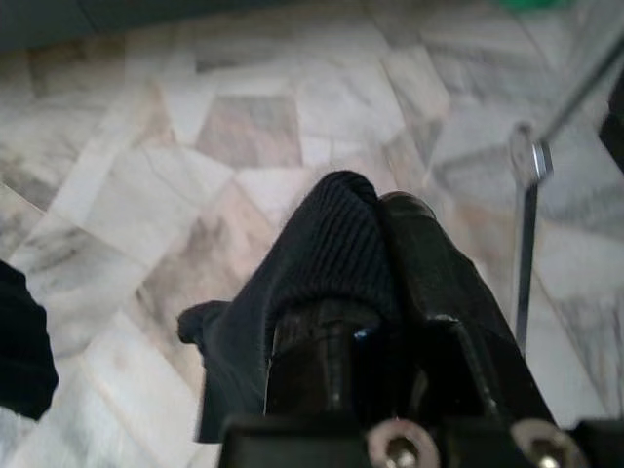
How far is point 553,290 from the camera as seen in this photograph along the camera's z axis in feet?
2.48

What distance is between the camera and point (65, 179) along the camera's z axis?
100.4 centimetres

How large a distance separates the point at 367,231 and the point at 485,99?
41.96 inches

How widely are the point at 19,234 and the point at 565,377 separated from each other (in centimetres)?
120.2

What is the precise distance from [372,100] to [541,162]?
613 mm

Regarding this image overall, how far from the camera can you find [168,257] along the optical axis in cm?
86.7

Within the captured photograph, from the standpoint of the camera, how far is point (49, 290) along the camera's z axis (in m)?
0.86

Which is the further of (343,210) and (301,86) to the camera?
(301,86)

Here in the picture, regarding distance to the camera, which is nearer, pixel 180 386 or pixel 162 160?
pixel 180 386

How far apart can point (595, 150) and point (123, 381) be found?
1121mm

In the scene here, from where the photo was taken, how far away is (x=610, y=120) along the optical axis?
85.0 centimetres

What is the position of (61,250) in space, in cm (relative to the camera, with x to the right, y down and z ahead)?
(-57.9, 4.1, 90.9)

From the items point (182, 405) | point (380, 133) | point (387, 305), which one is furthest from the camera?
point (380, 133)

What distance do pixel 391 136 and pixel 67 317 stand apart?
2.737ft

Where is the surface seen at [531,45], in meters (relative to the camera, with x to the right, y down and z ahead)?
(0.605, -0.512, 1.059)

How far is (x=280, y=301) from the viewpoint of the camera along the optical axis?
63mm

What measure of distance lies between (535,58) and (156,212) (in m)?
1.06

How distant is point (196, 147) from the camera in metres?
1.01

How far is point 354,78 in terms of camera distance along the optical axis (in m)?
1.07

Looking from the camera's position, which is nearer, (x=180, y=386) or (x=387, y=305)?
(x=387, y=305)

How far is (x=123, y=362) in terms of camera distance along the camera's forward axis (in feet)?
2.51

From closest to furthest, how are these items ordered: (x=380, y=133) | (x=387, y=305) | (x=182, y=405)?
(x=387, y=305) → (x=182, y=405) → (x=380, y=133)

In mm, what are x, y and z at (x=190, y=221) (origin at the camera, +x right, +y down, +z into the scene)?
(-277, -24, 903)
